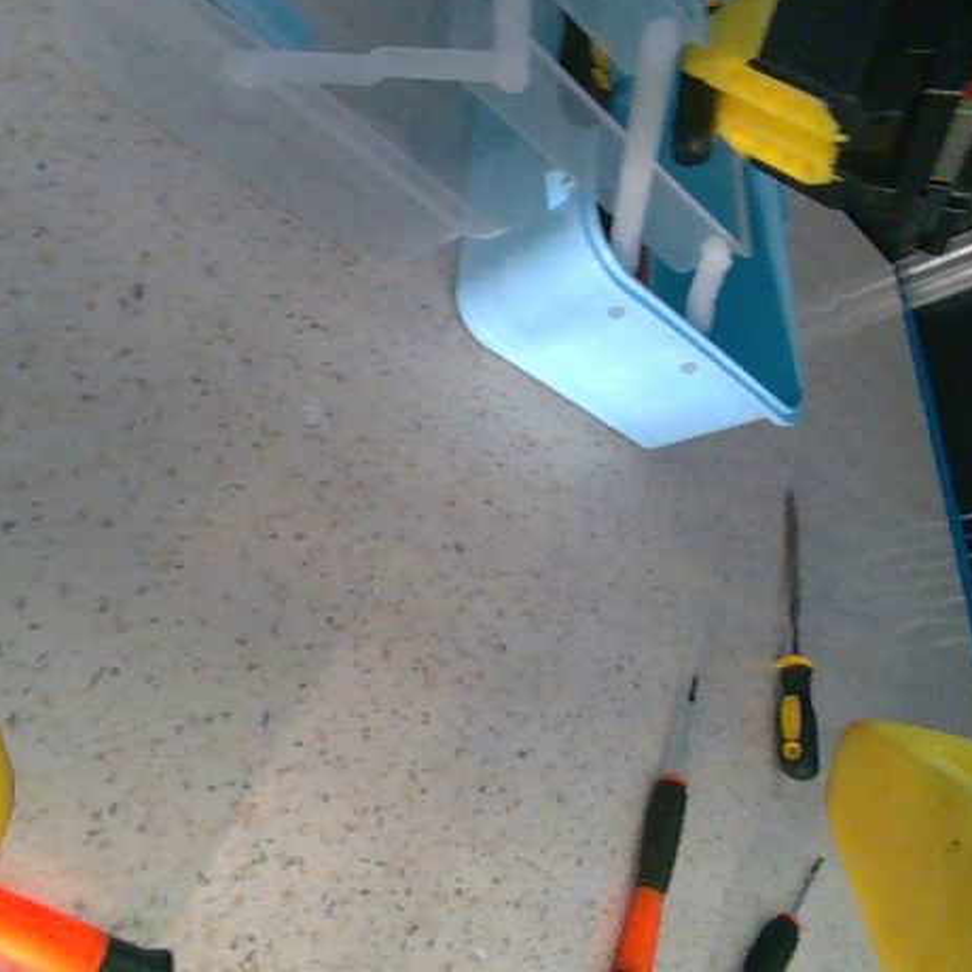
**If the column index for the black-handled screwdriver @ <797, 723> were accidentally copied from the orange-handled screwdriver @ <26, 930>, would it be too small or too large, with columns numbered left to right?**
Too small

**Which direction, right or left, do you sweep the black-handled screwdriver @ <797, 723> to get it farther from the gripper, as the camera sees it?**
Right

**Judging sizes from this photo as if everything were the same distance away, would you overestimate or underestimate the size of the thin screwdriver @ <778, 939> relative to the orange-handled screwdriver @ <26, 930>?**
Underestimate

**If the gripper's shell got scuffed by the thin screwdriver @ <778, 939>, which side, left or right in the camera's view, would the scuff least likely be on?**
Left

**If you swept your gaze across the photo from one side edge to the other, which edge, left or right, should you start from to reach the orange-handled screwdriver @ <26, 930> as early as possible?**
Left

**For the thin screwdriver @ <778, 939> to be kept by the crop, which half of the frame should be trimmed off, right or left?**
Left

